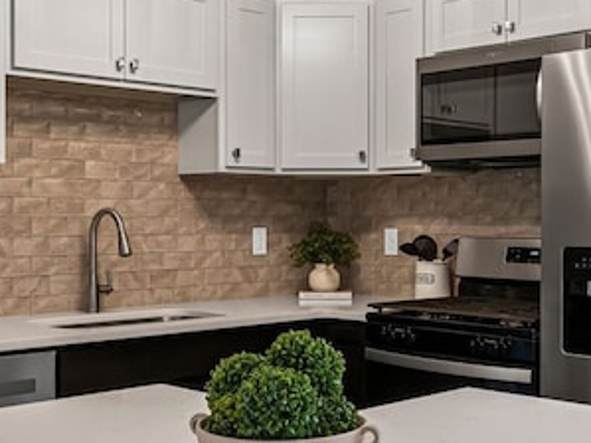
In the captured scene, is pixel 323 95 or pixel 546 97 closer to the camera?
pixel 546 97

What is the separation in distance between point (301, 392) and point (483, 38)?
2.69 meters

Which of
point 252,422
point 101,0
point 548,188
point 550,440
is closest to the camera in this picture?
point 252,422

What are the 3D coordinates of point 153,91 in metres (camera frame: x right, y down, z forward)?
(-0.54, -0.49, 3.72)

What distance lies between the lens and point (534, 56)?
3356 mm

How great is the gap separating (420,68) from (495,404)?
2.13 meters

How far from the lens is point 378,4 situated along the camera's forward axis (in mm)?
4032

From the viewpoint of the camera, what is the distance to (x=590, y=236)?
2.80 meters

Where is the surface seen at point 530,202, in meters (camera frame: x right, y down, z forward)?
(0.95, -0.08, 3.90)

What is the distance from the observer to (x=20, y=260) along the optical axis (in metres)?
3.65

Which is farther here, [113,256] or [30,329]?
[113,256]

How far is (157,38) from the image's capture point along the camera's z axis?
366 cm

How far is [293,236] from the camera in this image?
182 inches

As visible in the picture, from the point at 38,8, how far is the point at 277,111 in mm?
1101

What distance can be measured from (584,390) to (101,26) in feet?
6.76

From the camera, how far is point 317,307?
3.99 m

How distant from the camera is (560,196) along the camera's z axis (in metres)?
2.88

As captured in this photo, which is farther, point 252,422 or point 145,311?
point 145,311

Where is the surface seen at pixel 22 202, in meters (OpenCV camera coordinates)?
(-1.02, -0.07, 3.66)

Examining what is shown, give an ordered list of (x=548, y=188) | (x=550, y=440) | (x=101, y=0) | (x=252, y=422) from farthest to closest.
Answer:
(x=101, y=0)
(x=548, y=188)
(x=550, y=440)
(x=252, y=422)

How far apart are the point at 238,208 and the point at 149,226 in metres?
0.50

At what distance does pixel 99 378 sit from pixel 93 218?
2.82ft

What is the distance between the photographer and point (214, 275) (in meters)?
4.29
